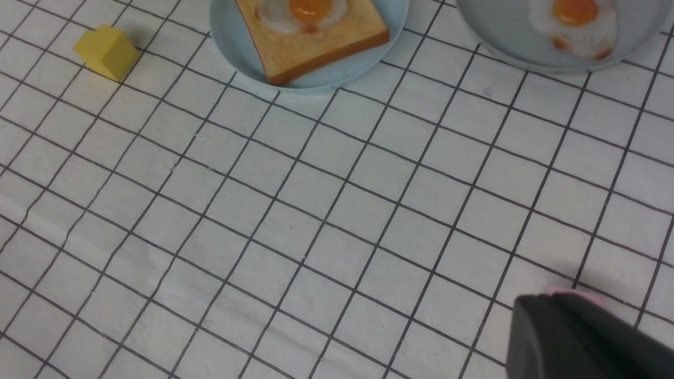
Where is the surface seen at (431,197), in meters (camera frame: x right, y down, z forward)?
(0.078, 0.006, 0.455)

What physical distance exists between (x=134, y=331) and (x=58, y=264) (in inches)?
3.74

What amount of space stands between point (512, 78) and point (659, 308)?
0.219 m

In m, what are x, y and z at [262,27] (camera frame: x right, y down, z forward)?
(-0.068, -0.149, 0.510)

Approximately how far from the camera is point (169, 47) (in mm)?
546

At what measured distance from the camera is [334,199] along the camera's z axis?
0.463 metres

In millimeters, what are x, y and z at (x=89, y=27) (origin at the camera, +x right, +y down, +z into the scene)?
(-252, -166, 568)

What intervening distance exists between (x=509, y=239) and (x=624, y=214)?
0.295 ft

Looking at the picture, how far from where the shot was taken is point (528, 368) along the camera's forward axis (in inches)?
3.54

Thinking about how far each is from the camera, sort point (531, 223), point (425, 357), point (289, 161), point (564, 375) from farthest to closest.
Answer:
point (289, 161)
point (531, 223)
point (425, 357)
point (564, 375)

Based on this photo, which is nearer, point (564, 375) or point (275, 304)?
point (564, 375)

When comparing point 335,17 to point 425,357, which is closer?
point 425,357

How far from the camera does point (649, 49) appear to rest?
48.6 cm

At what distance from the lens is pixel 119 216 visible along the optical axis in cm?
48.0

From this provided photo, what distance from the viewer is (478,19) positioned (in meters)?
0.512

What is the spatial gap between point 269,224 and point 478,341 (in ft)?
0.618

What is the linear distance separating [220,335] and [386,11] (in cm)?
32.7

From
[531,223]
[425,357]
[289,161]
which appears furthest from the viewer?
[289,161]

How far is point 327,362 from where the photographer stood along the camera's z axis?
0.413m

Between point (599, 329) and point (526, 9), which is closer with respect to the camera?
point (599, 329)

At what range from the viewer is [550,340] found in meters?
0.093

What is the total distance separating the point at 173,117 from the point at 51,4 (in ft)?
0.691

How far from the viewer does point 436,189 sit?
18.00 inches
